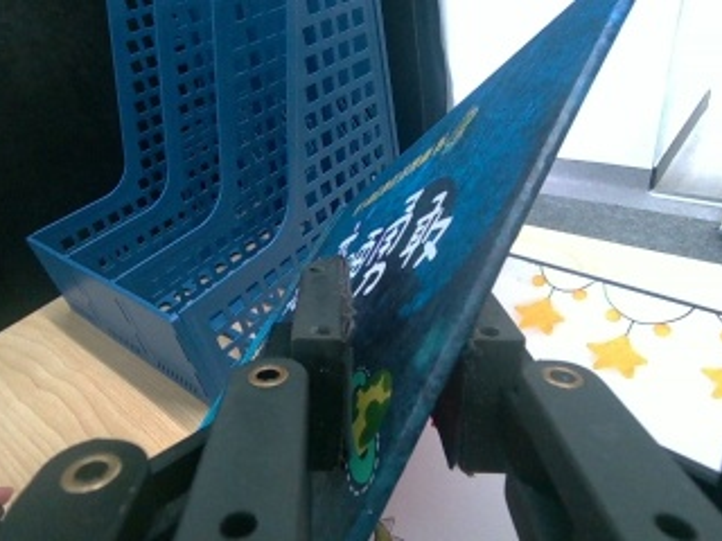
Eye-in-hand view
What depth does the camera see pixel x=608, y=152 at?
Roughly 165.6 cm from the viewpoint.
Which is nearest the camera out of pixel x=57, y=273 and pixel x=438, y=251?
Closer: pixel x=438, y=251
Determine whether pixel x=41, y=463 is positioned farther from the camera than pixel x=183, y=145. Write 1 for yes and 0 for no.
0
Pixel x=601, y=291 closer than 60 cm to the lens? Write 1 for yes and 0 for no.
1
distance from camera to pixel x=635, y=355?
Pixel x=635, y=355 sits about 33.2 cm away.
